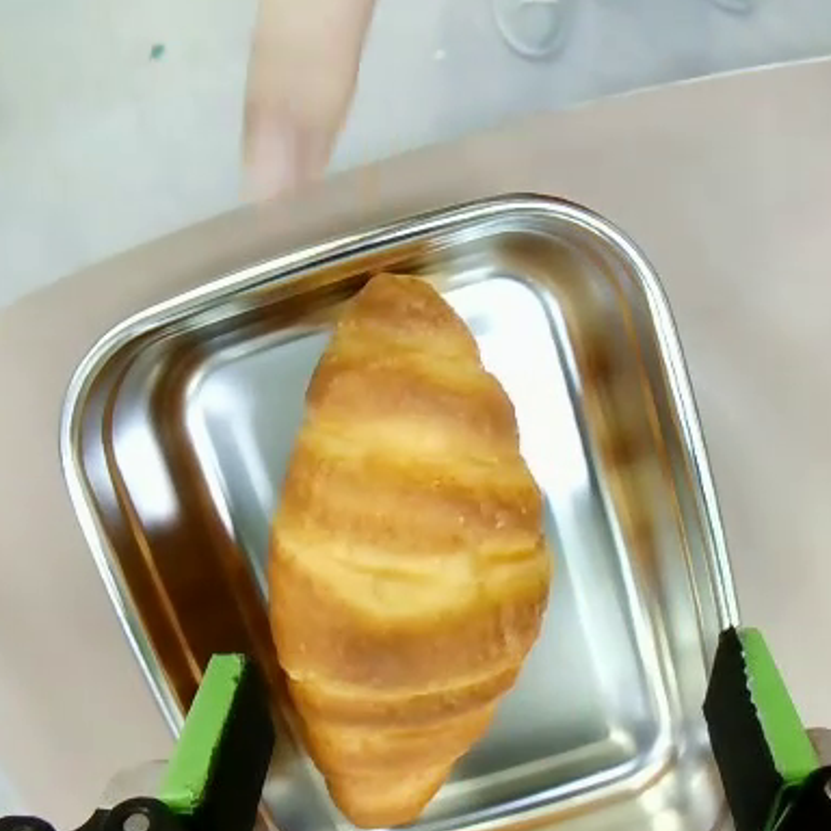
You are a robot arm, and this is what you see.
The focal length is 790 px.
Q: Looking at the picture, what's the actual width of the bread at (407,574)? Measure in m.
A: Looks like 0.065 m.
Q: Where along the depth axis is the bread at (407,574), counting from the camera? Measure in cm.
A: Roughly 16.4 cm from the viewpoint.
